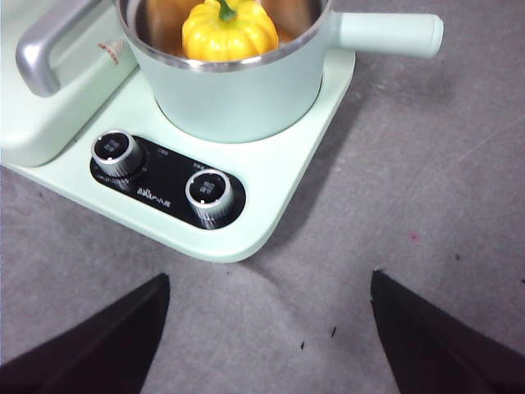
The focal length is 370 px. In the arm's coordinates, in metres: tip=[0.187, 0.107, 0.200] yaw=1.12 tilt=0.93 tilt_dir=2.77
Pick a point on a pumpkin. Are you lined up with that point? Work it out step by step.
Pumpkin: at (228, 28)
Where the gripper would land if lowered vertically: (293, 362)
Gap right in the picture ≈ -0.041 m
Gap up in the picture ≈ 0.232 m
Picture right, in the arm's axes = (cos(yaw), sin(yaw)) = (cos(1.12), sin(1.12)) = (0.436, 0.900)
Picture up, in the arm's axes = (-sin(yaw), cos(yaw)) = (-0.900, 0.436)
Move = gap right · picture right + gap up · picture up = -0.041 · (0.436, 0.900) + 0.232 · (-0.900, 0.436) = (-0.227, 0.064) m
Goal = tip + move = (0.187, 0.107) + (-0.227, 0.064) = (-0.040, 0.171) m
Length of the move = √((-0.227)² + 0.064²) = 0.236 m
Lined up (within 0.02 m)? 0.236 ≥ 0.02, so no
